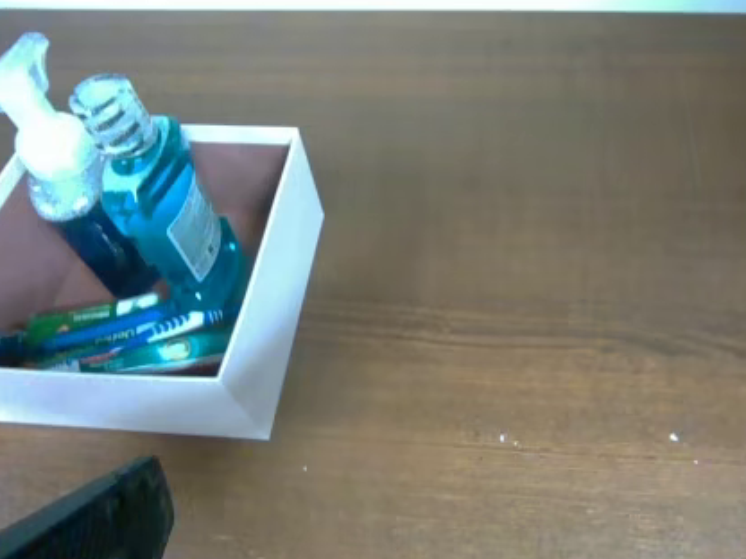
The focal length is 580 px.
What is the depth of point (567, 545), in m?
0.333
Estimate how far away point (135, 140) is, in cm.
31.1
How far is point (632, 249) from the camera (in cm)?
45.2
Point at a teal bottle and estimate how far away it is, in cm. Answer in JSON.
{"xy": [156, 205], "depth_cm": 33.6}
